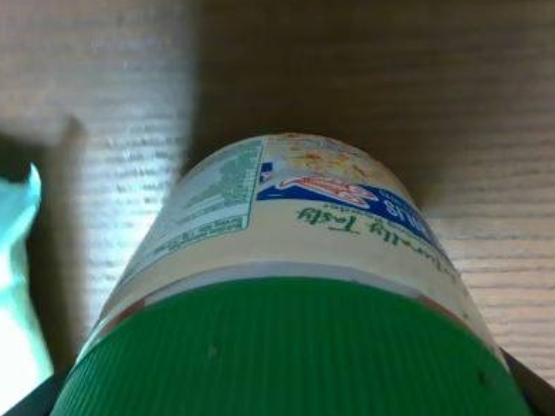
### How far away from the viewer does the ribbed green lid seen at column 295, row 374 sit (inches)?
1.9 in

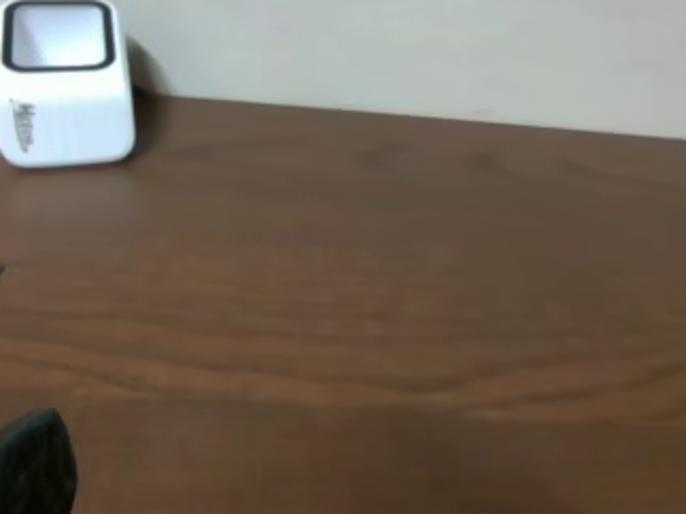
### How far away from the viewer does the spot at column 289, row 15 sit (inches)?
21.9 in

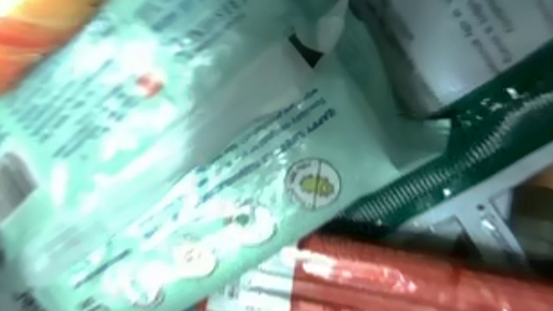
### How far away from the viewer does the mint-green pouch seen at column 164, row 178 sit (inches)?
5.6 in

